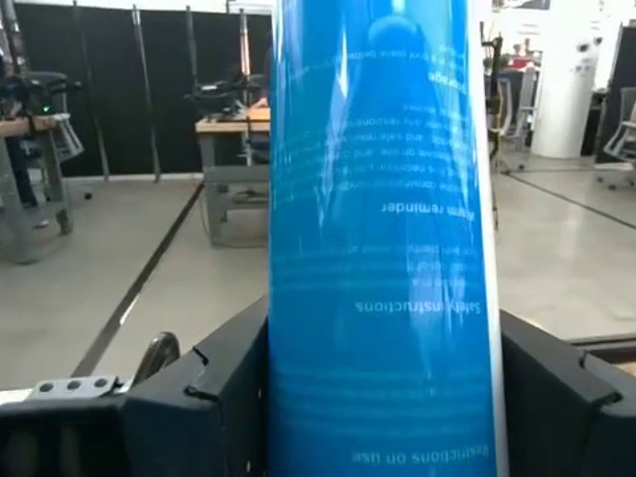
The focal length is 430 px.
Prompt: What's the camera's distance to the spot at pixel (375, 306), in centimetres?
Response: 7.4 centimetres.

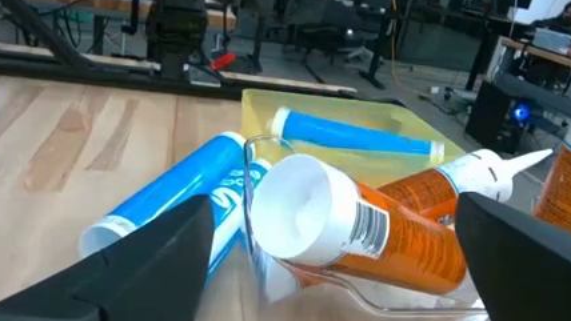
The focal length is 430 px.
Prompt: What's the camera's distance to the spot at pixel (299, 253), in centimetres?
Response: 18.8 centimetres.

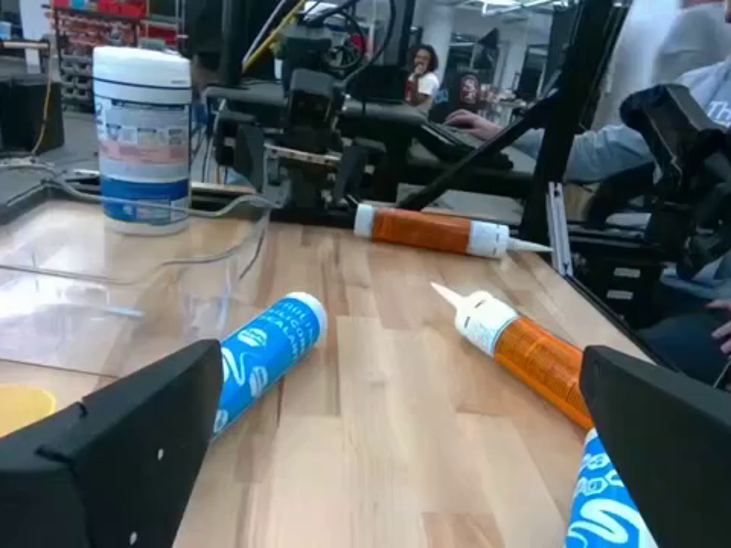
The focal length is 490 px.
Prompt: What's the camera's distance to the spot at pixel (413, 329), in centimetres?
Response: 46.6 centimetres.

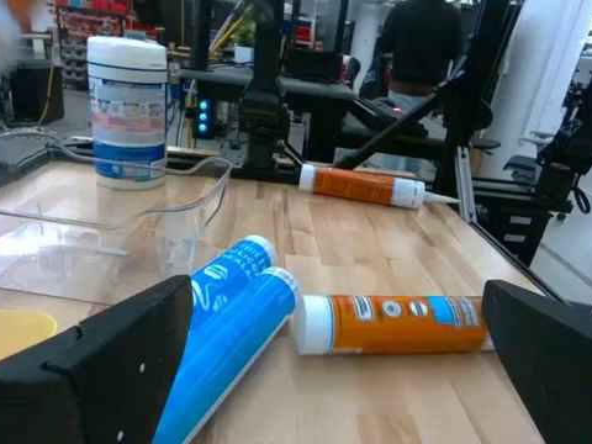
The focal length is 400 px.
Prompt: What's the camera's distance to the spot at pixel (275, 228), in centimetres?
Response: 55.4 centimetres.

